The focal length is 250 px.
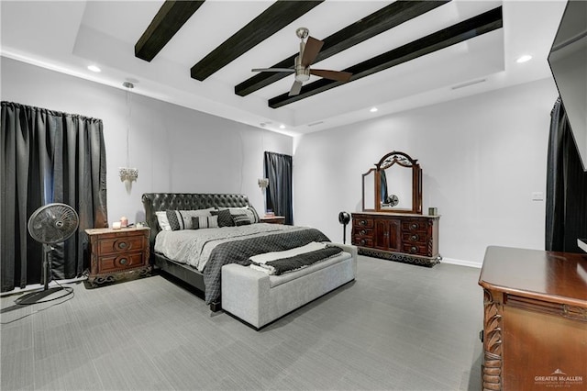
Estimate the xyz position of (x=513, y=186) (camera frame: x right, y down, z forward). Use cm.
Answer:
(349, -14, 399)

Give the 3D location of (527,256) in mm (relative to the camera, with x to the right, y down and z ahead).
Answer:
(1538, 400, 1646)

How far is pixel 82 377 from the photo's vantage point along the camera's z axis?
5.63 ft

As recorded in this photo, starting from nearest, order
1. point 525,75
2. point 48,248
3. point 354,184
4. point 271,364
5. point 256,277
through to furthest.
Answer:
point 271,364 < point 256,277 < point 48,248 < point 525,75 < point 354,184

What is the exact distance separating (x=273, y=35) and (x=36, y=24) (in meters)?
2.48

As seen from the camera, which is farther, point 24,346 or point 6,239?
point 6,239

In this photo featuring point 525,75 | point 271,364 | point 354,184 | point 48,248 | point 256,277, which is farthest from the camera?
point 354,184

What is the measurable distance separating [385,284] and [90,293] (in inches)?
153

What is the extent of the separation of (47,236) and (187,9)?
304cm

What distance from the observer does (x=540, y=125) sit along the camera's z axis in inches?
148

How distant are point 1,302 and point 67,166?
69.4 inches

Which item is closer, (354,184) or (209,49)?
(209,49)

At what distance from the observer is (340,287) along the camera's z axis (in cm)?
336

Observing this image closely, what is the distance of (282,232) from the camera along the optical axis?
3.59m

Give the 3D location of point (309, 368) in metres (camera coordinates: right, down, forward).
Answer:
(0.12, 1.25, 1.82)

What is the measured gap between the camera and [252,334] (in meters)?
2.26

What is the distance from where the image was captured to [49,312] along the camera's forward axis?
265cm

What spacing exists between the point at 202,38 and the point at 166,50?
0.73 metres

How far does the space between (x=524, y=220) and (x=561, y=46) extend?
3.37m

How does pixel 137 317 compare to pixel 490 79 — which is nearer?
pixel 137 317

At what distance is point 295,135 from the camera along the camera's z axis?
23.5ft

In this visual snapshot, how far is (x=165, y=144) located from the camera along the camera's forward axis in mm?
4590

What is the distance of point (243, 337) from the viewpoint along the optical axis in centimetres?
221
